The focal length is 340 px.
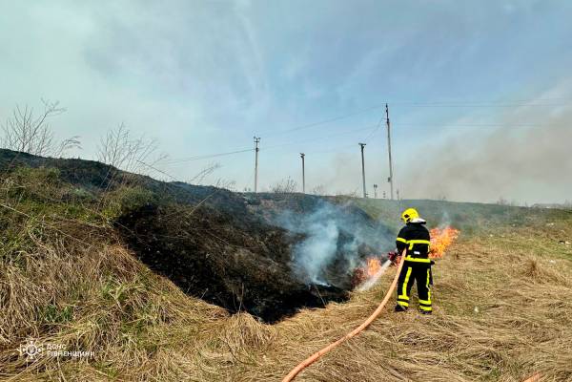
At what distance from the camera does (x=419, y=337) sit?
15.0 ft

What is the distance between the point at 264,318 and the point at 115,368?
2.52 m

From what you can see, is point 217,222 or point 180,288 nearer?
point 180,288

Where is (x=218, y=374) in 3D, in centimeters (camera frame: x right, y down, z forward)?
(-75, 206, 382)

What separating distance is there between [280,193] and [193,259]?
6639mm

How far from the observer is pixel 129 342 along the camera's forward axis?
14.0 ft

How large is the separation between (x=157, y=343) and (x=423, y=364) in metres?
3.27

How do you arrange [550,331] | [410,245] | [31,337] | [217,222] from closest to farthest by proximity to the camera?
[31,337], [550,331], [410,245], [217,222]

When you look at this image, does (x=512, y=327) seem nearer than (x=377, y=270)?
Yes

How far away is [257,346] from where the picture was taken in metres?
4.61

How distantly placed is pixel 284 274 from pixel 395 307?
102 inches

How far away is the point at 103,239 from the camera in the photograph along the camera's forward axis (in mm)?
5754

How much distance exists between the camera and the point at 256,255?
311 inches

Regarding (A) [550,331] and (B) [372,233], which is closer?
(A) [550,331]

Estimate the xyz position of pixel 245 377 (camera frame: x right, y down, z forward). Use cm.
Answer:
(-44, 203, 371)

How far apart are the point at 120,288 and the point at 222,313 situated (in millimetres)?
1631

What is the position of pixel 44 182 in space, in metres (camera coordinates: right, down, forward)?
(-4.72, -0.16, 6.65)

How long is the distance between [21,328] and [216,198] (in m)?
6.30

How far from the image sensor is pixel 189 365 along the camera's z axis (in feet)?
13.0

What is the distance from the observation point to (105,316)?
14.4 ft

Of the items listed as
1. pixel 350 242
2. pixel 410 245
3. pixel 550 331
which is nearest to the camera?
pixel 550 331

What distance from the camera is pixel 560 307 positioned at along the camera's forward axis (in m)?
5.64

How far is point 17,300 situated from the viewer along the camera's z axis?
4.17 metres
